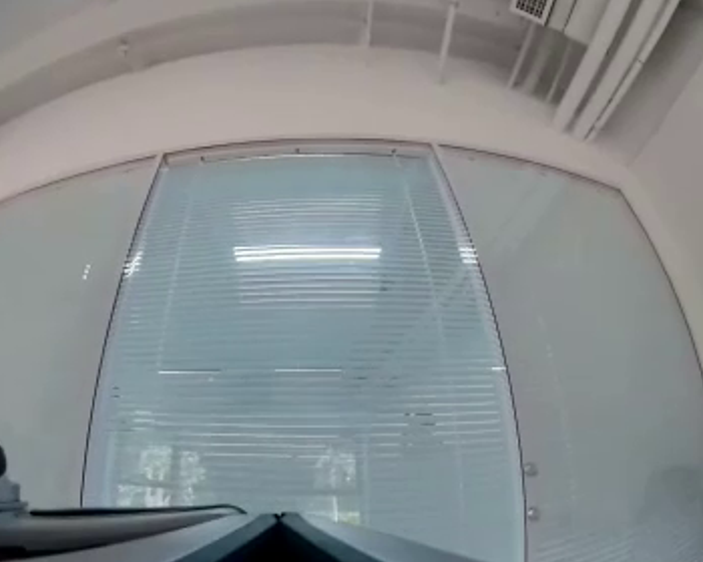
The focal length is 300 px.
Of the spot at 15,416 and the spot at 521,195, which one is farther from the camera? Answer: The spot at 521,195
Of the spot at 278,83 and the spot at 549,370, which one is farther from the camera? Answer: The spot at 278,83
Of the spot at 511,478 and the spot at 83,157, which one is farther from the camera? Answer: The spot at 83,157
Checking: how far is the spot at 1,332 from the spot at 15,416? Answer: Approximately 13.0 inches
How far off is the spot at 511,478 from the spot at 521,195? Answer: Approximately 39.5 inches
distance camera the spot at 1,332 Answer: Approximately 22.6 inches
